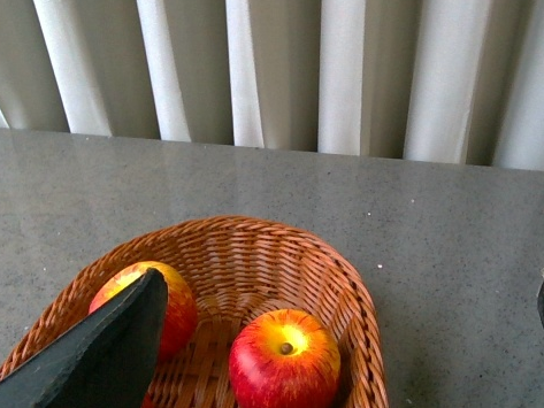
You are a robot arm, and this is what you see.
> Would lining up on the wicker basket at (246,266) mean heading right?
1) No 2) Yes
1
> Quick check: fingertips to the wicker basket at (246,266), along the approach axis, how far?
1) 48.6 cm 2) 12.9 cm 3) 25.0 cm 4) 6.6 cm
3
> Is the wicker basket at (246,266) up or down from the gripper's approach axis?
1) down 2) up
1
